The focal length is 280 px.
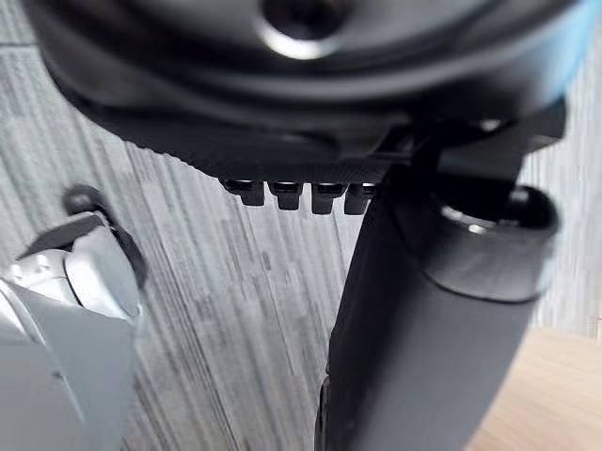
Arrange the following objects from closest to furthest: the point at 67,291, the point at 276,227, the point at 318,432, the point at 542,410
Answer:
the point at 318,432, the point at 67,291, the point at 542,410, the point at 276,227

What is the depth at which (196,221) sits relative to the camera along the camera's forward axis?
0.534 meters

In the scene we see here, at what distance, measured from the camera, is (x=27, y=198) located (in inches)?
16.05

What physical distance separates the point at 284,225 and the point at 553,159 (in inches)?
52.48

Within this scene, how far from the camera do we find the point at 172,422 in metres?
0.569

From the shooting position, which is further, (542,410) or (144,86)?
(542,410)

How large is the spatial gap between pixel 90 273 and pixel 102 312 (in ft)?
0.113

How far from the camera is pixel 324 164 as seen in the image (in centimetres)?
6.4

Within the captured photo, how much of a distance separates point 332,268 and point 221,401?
393mm

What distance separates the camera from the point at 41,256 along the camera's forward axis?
22.8 cm

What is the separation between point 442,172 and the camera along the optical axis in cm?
4.8

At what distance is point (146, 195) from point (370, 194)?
0.486 metres

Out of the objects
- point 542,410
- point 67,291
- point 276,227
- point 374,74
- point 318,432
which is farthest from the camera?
point 276,227

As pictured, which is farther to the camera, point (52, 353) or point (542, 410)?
point (542, 410)

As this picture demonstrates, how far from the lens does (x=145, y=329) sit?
0.523 m

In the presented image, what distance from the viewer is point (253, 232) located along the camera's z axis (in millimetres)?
599

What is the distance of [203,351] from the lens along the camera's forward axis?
0.589 metres

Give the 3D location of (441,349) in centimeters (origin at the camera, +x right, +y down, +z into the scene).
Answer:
(2.1, 1.8, 4.7)

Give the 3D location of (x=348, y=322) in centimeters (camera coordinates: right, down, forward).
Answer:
(0.8, 1.8, 6.2)

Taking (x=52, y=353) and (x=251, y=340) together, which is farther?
(x=251, y=340)

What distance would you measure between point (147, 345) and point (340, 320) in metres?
0.583

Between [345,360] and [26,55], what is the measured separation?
598 mm

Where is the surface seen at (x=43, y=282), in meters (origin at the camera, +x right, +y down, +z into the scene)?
(-0.207, 0.033, 0.216)
